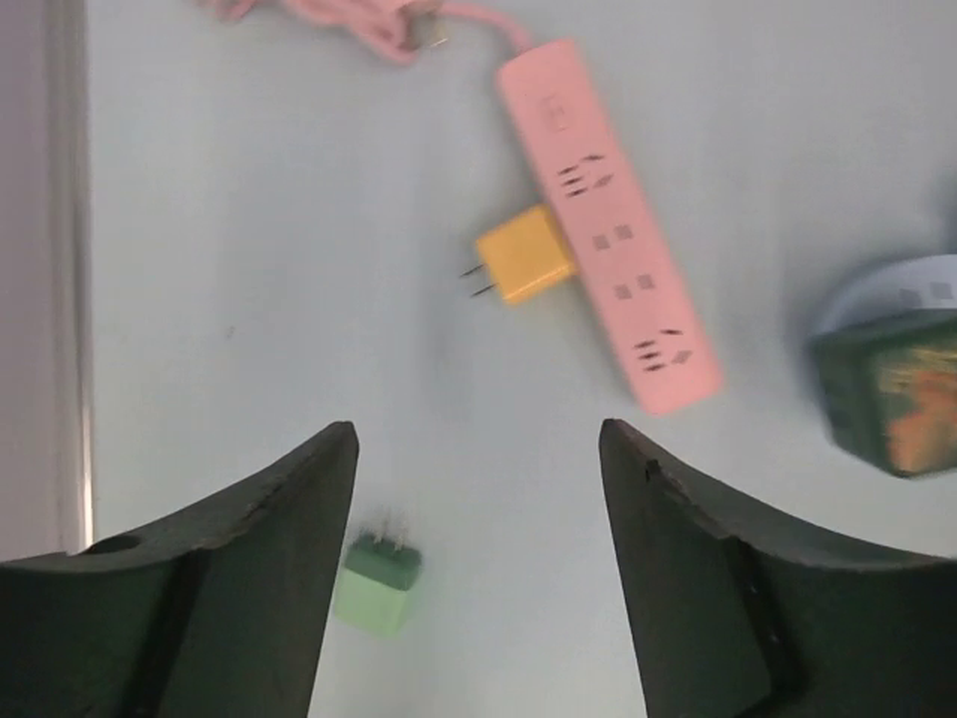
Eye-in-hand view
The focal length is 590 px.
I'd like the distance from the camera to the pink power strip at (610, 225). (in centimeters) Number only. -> 29.8
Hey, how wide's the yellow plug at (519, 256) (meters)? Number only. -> 0.041
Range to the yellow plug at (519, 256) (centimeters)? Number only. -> 30.9
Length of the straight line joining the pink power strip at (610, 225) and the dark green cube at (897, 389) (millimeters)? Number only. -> 146
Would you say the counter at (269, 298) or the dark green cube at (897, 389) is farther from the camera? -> counter
